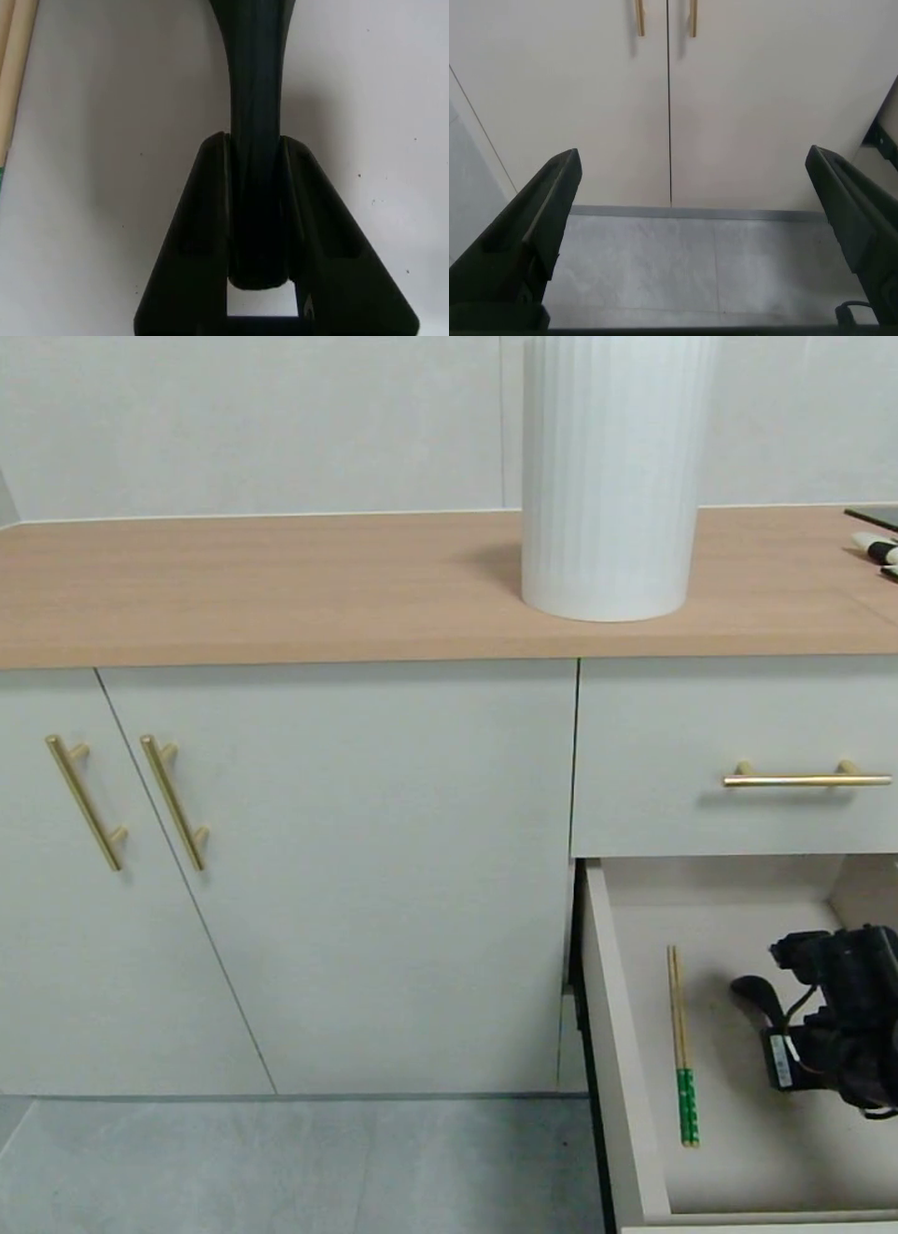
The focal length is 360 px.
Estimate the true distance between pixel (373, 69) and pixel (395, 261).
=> Straight line: 0.087m.
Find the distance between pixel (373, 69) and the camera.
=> I'd say 0.156m.
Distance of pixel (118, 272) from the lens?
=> Its depth is about 0.165m.
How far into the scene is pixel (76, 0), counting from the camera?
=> Pixel (76, 0) sits about 0.153m away.
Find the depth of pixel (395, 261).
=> Its depth is about 0.164m.
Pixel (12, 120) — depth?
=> 0.155m, roughly.
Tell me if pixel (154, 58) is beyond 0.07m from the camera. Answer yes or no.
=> yes
